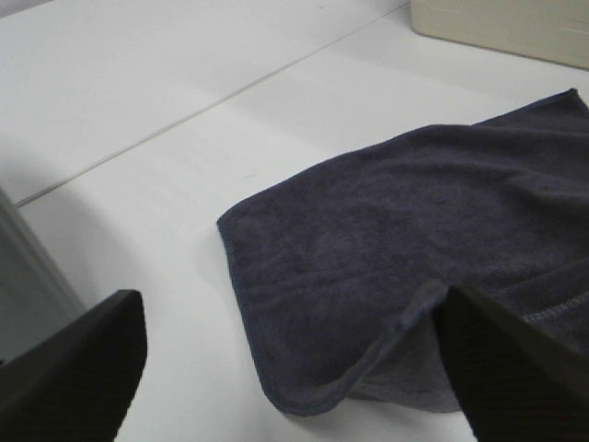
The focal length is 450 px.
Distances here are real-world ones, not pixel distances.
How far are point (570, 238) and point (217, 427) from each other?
9.67 inches

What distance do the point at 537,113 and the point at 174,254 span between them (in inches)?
13.16

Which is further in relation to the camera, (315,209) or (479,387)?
(315,209)

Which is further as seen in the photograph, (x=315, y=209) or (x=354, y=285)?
(x=315, y=209)

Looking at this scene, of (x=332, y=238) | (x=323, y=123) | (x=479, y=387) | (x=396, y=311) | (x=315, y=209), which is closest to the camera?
(x=479, y=387)

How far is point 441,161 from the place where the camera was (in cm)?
37.2

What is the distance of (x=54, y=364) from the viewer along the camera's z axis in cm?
8.1

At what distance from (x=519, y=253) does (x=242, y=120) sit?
0.951ft

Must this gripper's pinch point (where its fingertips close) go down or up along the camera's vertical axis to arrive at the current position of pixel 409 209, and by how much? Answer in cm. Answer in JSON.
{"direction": "up", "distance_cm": 2.5}

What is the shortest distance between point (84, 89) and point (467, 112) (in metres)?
0.446

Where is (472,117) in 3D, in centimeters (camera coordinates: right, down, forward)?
(16.7, -7.8, 42.5)

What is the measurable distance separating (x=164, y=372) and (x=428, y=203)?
0.715 ft

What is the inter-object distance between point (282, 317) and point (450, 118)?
25.7 centimetres

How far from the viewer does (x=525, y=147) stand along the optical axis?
0.365 meters

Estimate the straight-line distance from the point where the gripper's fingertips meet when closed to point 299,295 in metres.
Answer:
0.181

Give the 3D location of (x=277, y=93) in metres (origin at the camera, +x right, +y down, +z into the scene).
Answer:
(-0.017, -0.119, 0.503)

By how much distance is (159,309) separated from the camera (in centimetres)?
30.8

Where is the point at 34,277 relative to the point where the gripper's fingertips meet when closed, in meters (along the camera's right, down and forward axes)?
(-0.121, 0.004, 0.095)

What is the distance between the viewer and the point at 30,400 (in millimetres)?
70

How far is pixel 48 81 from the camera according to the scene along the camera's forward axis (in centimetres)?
59.5

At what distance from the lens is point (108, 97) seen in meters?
0.543

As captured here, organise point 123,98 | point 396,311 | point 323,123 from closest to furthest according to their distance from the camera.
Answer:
1. point 396,311
2. point 323,123
3. point 123,98

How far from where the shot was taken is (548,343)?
3.48 inches

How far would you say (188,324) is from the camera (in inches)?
11.67

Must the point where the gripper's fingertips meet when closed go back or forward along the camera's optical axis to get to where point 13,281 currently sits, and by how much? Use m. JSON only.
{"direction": "forward", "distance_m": 0.082}

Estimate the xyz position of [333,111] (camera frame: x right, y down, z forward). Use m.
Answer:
(0.042, -0.091, 0.462)

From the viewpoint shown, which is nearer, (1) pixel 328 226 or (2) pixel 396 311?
(2) pixel 396 311
